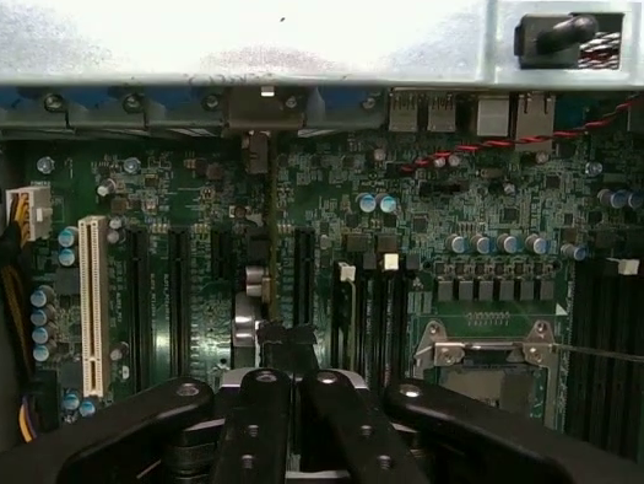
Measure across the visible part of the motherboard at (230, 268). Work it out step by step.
Real size ~ 27.6 cm
Opposite edges: (30, 266), (576, 273)
Apparent size = sqrt((576 - 30)**2 + (273 - 266)**2) = 546 px
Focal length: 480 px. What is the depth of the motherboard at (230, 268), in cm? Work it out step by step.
Distance = focal length * real size / apparent size = 480 * 27.6 / 546 = 24.3 cm
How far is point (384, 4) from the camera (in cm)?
8.4
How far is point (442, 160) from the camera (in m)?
0.23
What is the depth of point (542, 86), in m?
0.09
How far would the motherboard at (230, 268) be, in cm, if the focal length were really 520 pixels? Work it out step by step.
Distance = focal length * real size / apparent size = 520 * 27.6 / 546 = 26.3 cm
